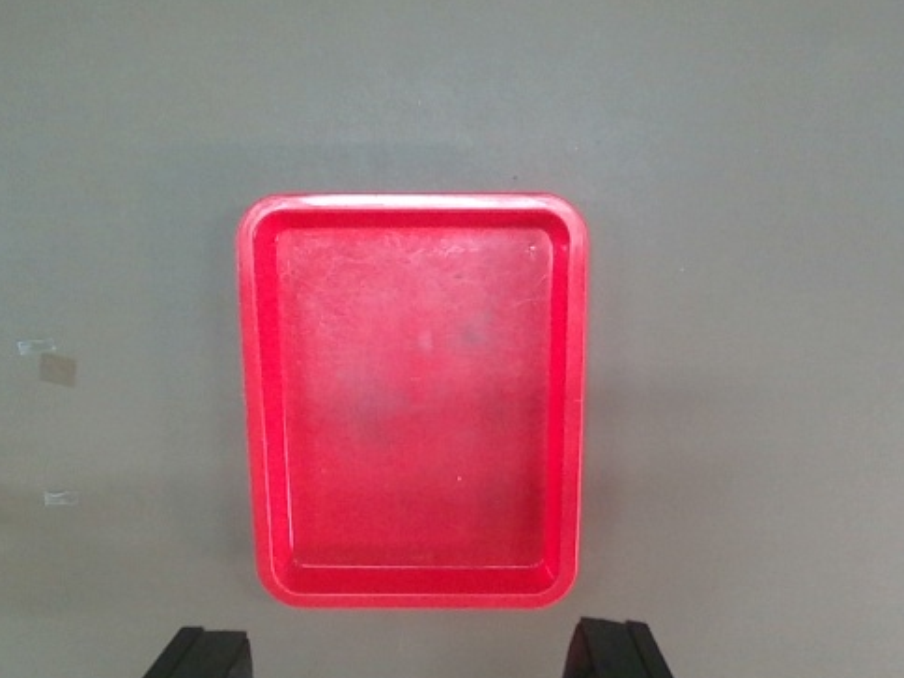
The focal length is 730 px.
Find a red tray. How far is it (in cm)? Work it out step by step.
Pixel: (411, 324)
Opposite edges: (412, 195), (412, 606)
Size in the image = 606 − 195 = 411 px
Real size ≈ 33.1 cm
Depth = focal length × real size ÷ size in the image = 730 × 33.1 ÷ 411 = 58.8 cm
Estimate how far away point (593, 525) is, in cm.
61.7
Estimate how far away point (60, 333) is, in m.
0.59
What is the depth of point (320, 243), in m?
0.57
